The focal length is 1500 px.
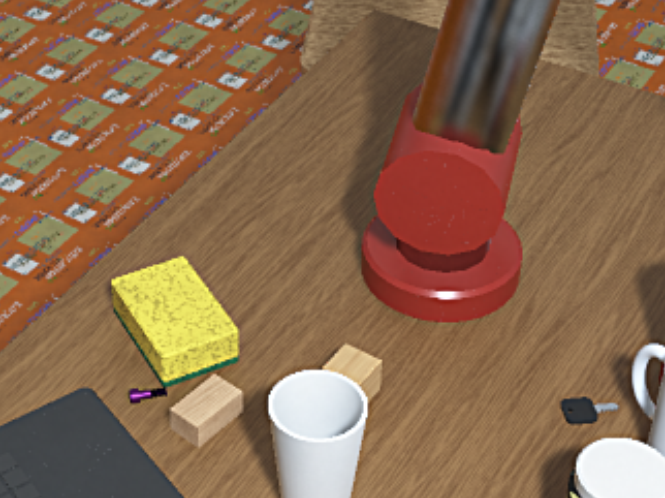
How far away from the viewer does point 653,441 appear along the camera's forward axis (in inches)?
45.70

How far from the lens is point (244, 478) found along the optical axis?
1.163m

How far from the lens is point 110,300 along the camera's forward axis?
4.308 feet

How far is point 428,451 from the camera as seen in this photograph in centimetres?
119.2

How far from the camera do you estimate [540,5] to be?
113.0 centimetres

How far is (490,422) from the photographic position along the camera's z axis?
3.996ft

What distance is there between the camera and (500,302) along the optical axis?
1.312 metres
